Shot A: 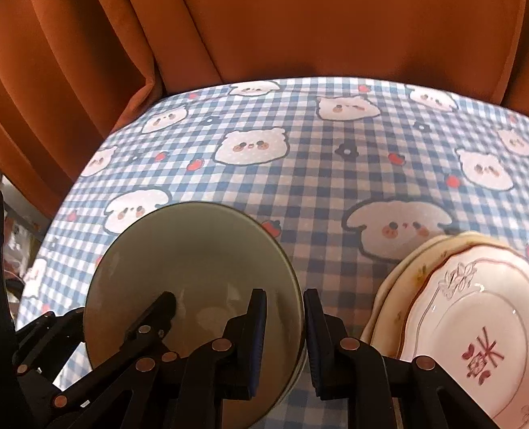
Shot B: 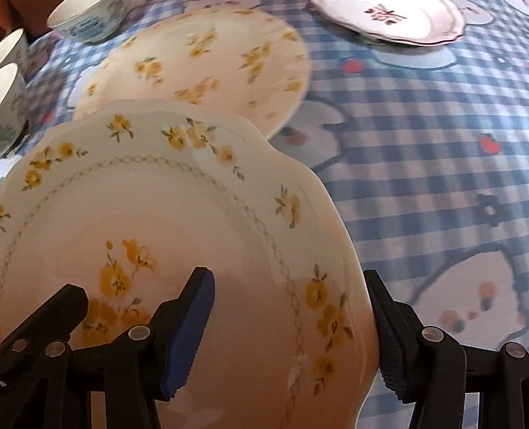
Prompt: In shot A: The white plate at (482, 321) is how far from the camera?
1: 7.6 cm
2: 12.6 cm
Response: 2

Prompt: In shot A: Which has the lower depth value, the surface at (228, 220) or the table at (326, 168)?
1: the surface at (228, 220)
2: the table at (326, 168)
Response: 1

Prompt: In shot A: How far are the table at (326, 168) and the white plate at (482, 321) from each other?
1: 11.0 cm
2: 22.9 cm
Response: 2

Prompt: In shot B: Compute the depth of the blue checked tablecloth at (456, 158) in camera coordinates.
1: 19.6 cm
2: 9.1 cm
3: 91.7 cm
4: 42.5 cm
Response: 1

